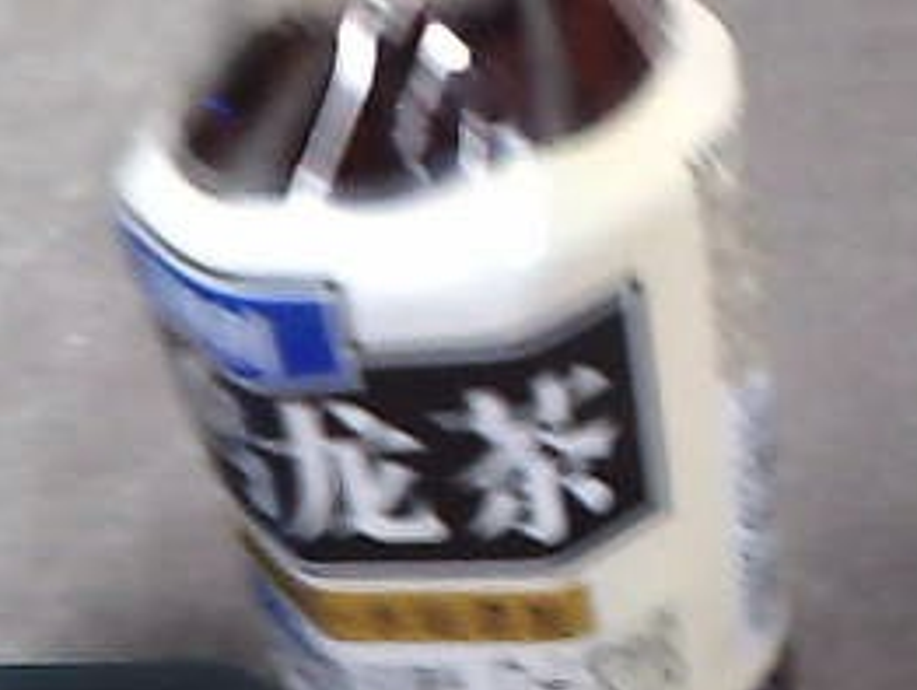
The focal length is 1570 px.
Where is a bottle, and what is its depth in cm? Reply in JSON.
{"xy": [435, 218], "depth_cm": 12.1}
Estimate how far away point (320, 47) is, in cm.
12.4
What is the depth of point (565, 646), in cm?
14.5
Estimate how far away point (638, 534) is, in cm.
13.7
